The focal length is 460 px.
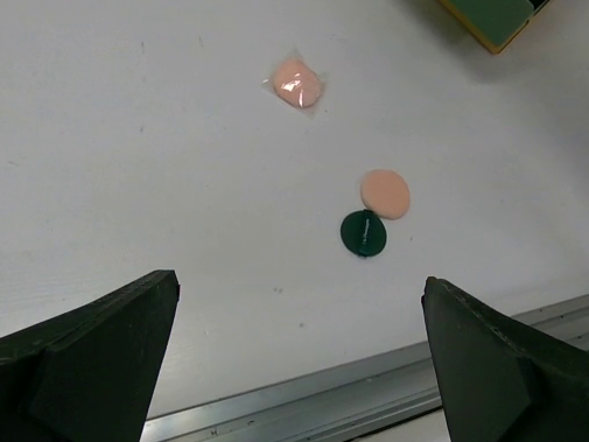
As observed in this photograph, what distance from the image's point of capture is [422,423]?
424 mm

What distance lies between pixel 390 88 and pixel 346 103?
0.070 meters

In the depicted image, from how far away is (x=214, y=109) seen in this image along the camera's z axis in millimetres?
499

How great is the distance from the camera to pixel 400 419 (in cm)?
43.7

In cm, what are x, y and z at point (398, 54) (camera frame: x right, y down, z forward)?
(13.8, -22.0, 60.3)

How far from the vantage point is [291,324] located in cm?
43.6

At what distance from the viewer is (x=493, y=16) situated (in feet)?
1.727

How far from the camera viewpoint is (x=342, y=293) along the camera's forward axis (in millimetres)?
461

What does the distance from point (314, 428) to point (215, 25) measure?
1.478 ft

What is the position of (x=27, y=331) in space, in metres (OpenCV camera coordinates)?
(-0.052, 0.022, 0.091)

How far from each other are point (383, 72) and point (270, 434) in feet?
1.447

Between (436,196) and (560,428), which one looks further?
(436,196)

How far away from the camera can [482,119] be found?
1.971 feet

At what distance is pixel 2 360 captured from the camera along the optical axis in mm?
73

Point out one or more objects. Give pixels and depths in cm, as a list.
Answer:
- worktop (119,124): 46.4 cm

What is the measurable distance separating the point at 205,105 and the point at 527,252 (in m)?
0.413

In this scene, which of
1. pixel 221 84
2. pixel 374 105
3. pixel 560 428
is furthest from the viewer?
pixel 374 105

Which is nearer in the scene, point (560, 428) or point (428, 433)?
point (560, 428)
